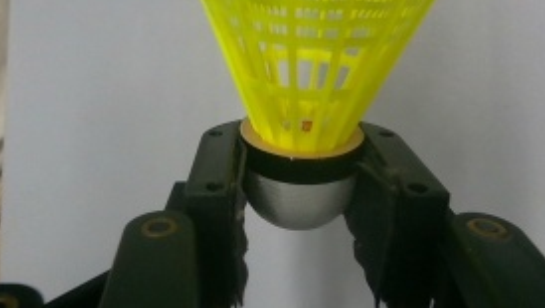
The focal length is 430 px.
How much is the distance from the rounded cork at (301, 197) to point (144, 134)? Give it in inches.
My estimate is 4.7 inches.

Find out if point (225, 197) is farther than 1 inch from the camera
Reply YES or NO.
YES

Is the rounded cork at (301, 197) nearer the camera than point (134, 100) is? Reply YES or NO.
YES

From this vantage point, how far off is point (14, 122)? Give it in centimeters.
Close to 18.2 centimeters.

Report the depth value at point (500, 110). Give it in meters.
0.183 meters.

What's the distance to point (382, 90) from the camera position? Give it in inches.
Estimated at 7.2 inches.

